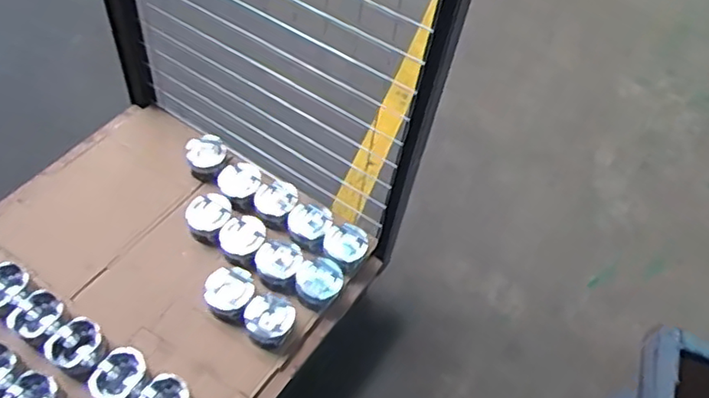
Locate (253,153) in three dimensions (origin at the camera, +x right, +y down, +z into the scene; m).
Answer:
(-0.251, -0.114, 1.512)

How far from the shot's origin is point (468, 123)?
162.8 cm

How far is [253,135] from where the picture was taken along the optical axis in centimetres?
155.9

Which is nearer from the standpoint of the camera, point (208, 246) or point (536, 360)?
point (208, 246)

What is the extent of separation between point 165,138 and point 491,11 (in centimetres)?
120.9

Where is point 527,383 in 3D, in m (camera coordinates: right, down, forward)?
(0.367, 0.391, 1.287)

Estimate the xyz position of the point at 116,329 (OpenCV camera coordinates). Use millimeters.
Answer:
(-419, 230, 1069)

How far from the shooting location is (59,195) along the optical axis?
120.9 cm

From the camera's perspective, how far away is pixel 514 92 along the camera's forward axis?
1.758 metres

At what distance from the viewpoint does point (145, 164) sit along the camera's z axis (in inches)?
50.69

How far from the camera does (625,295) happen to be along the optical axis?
1443mm

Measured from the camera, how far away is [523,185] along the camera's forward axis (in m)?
1.589

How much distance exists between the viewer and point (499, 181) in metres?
1.587

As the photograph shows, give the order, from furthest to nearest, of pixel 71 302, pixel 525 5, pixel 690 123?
pixel 525 5
pixel 690 123
pixel 71 302

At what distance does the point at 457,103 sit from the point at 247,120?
0.570 meters

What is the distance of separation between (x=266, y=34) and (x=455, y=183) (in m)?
0.603

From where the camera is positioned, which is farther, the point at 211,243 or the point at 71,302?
the point at 211,243

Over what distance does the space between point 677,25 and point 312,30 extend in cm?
164.6

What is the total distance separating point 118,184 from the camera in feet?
4.104

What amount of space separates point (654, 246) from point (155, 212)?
1182 millimetres

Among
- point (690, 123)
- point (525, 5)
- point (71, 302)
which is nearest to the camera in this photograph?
point (71, 302)

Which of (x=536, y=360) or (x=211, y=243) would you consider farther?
(x=536, y=360)

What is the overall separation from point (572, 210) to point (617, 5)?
0.936m
